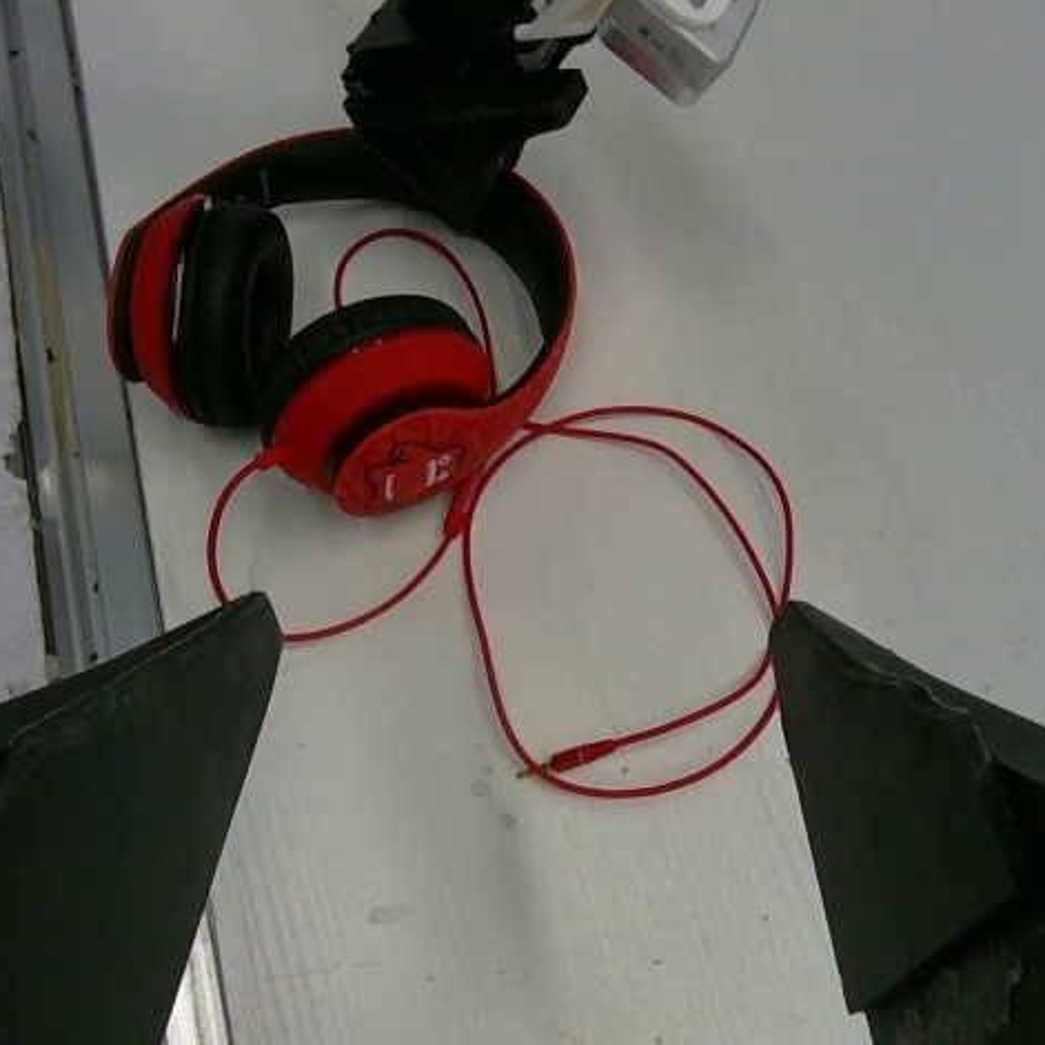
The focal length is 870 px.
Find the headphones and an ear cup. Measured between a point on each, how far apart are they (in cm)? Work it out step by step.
Headphones: pixel (373, 407), depth ~ 29.9 cm
Ear cup: pixel (236, 274), depth ~ 31.4 cm
Offset across the image ~ 7.4 cm
Depth offset = 31.4 - 29.9 = 1.5 cm
Straight-line distance = sqrt(offset across the image**2 + depth offset**2) = sqrt(7.4**2 + 1.5**2) = 7.6 cm
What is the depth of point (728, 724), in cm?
34.2
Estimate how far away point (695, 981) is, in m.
0.30
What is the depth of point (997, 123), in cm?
49.9
